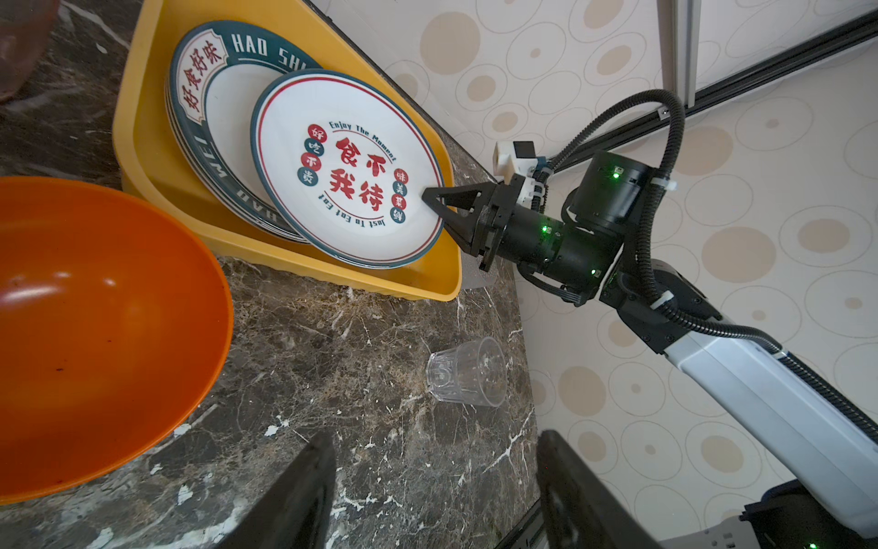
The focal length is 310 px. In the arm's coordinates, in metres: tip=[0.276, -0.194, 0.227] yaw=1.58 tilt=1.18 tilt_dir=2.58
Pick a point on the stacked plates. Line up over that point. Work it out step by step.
Stacked plates: at (209, 109)
Going straight down, the gripper lands at: (179, 439)
Error right in the picture ~ -0.052 m (measured in the arm's xy plane; from this camera angle, the point appears right of the landing spot)
Error up in the picture ~ 0.226 m
Picture right, in the arm's axes = (cos(yaw), sin(yaw)) = (cos(1.58), sin(1.58)) = (-0.009, 1.000)
Picture up, in the arm's axes = (-sin(yaw), cos(yaw)) = (-1.000, -0.009)
Move = error right * picture right + error up * picture up = -0.052 * (-0.009, 1.000) + 0.226 * (-1.000, -0.009) = (-0.226, -0.054) m
Goal = tip + move = (0.276, -0.194) + (-0.226, -0.054) = (0.050, -0.248) m
Length of the move = sqrt((-0.226)**2 + (-0.054)**2) = 0.232 m
Lined up already (within 0.02 m)? 0.232 >= 0.02, so no
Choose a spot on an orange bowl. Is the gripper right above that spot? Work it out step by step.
Orange bowl: at (95, 323)
Going straight down, the gripper lands at: (179, 439)
Error right in the picture ~ -0.066 m
Error up in the picture ~ 0.055 m
Picture right, in the arm's axes = (cos(yaw), sin(yaw)) = (cos(1.58), sin(1.58)) = (-0.009, 1.000)
Picture up, in the arm's axes = (-sin(yaw), cos(yaw)) = (-1.000, -0.009)
Move = error right * picture right + error up * picture up = -0.066 * (-0.009, 1.000) + 0.055 * (-1.000, -0.009) = (-0.054, -0.066) m
Goal = tip + move = (0.276, -0.194) + (-0.054, -0.066) = (0.222, -0.260) m
Length of the move = sqrt((-0.054)**2 + (-0.066)**2) = 0.085 m
Lined up (within 0.02 m)? 0.085 >= 0.02, so no
